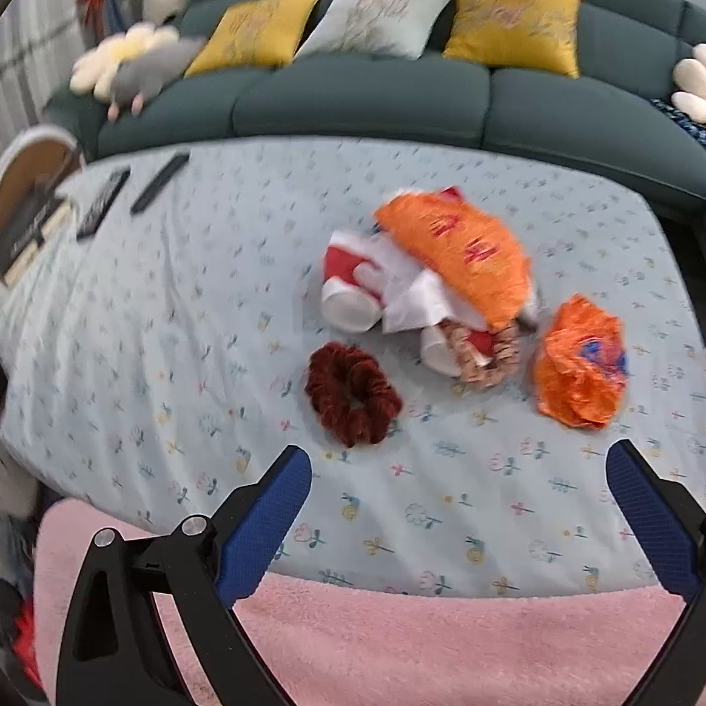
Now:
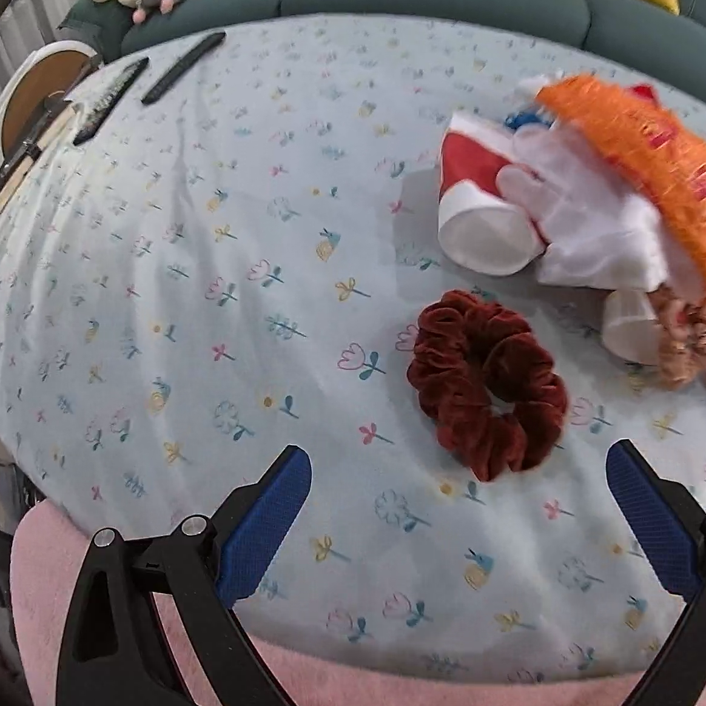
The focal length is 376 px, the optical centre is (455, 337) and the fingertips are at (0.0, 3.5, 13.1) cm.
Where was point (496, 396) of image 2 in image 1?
[355, 399]
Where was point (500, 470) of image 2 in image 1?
[355, 441]
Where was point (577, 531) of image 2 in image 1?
[417, 485]
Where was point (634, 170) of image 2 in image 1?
[424, 254]
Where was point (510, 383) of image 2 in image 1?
[359, 390]
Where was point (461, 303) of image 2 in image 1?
[331, 347]
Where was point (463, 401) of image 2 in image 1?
[330, 400]
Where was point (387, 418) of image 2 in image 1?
[296, 417]
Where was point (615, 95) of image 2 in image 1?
[418, 205]
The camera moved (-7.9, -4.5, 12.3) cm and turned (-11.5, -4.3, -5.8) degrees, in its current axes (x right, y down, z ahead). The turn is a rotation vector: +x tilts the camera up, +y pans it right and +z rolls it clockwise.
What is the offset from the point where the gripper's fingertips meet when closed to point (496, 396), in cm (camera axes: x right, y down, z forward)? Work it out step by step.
Same point in image 1: (355, 399)
Lens distortion: small
Without the rotation = (355, 399) rotated by (11.5, 4.3, 5.8) degrees = (384, 314)
Disparity in x = 384 - 496 = -112 px
Pixels from centre = 384 - 455 = -71 px
Depth = (focal length × move right - pixels from centre × move ahead) / disparity = (376 × (-7.9) - (-71) × 12.3) / (-112) = (-2970.4 - (-873.3)) / (-112) = -2097.1 / (-112) = 18.7 cm
Right of the camera = (x - centre x) × depth / focal length = (496 - 455) × 18.7 / 376 = 2.0 cm
Down from the camera = (y - centre y) × depth / focal length = (396 - 337) × 18.7 / 376 = 2.9 cm
Offset = (right, down, depth) - fingertips = (2.0, 2.9, 18.7) - (0.0, 3.5, 13.1) = (2.0, -0.6, 5.6) cm
Between the fingers? no
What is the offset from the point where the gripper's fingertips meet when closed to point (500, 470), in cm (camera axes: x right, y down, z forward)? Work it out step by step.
Same point in image 1: (355, 441)
Lens distortion: too large to triangulate
Depth by eye ≈ 15.8 cm
Right of the camera ≈ 2.0 cm
Down from the camera ≈ 5.9 cm
Offset = (right, down, depth) - fingertips = (2.0, 5.9, 15.8) - (0.0, 3.5, 13.1) = (2.0, 2.4, 2.7) cm
Between the fingers? no
